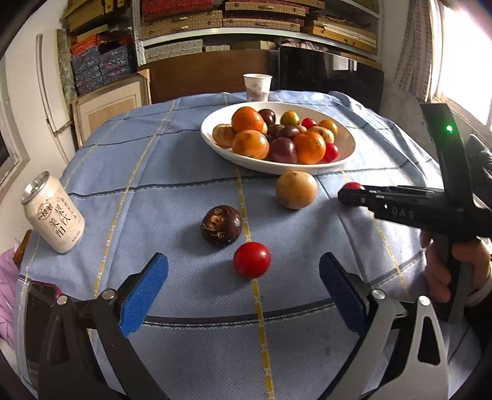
the dark brown chestnut-like fruit near [221, 227] physical width ... 1.5 inches
the red tomato near [251, 260] width across ... 1.1 inches
farther from lens, the dark brown chestnut-like fruit near [221, 227] or the paper cup ... The paper cup
distance from the paper cup near [257, 84] to the red tomato near [251, 260] ... 16.9 inches
the red tomato near [251, 260] depth from viewpoint ... 5.5 inches
